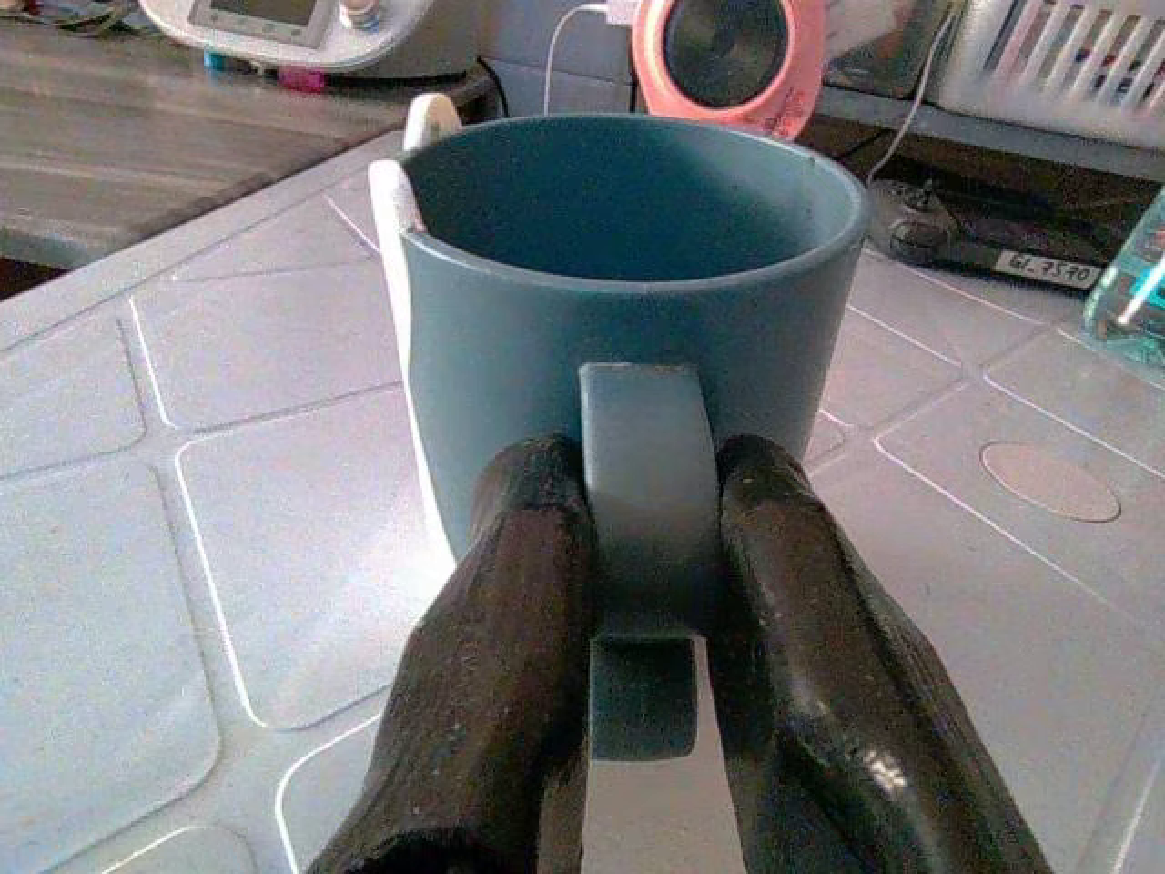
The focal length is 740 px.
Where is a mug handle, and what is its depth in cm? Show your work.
Location: (648, 450)
Endpoints: (646, 365), (659, 758)
Span in the image = √((659 - 646)² + (758 - 365)²) = 393 px
Physical span ≈ 4.7 cm
Depth = focal length · physical span / span in the image = 740 · 4.7 / 393 = 8.8 cm
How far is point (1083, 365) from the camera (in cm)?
34.6
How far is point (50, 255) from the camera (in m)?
0.300
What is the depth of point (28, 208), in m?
0.318
